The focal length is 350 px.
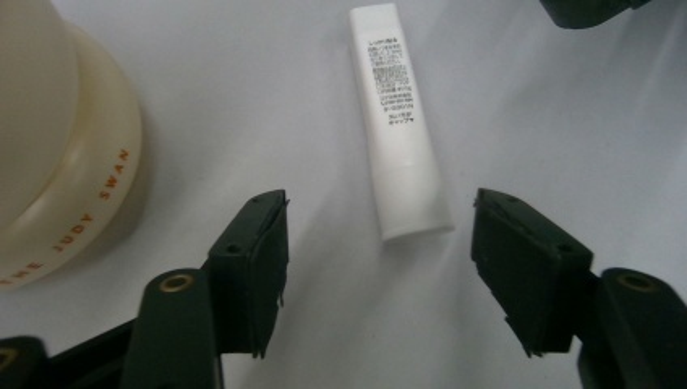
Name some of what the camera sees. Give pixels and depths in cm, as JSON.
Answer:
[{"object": "white tube", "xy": [401, 122], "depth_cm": 12.0}, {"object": "cream cup", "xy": [57, 136], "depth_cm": 9.4}]

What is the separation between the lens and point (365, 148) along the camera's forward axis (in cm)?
14.0

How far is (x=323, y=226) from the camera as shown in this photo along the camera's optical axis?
0.132 meters

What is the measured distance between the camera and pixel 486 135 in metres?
0.141

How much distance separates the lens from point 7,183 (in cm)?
8.5

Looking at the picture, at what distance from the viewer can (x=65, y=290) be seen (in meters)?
0.126

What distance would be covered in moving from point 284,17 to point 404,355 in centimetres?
14.6

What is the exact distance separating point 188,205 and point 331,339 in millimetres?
73

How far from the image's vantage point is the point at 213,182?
0.136m

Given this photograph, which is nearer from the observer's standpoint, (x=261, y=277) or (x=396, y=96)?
(x=261, y=277)

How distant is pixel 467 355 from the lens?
12.1cm

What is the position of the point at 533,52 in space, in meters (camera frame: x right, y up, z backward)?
(0.082, 0.061, -0.151)

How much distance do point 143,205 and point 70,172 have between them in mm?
33

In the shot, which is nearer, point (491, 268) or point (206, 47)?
point (491, 268)

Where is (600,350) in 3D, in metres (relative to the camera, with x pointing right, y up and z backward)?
(0.046, -0.028, -0.063)

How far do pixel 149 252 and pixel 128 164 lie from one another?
33mm

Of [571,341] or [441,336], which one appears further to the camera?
[441,336]

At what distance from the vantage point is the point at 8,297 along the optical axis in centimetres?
12.5
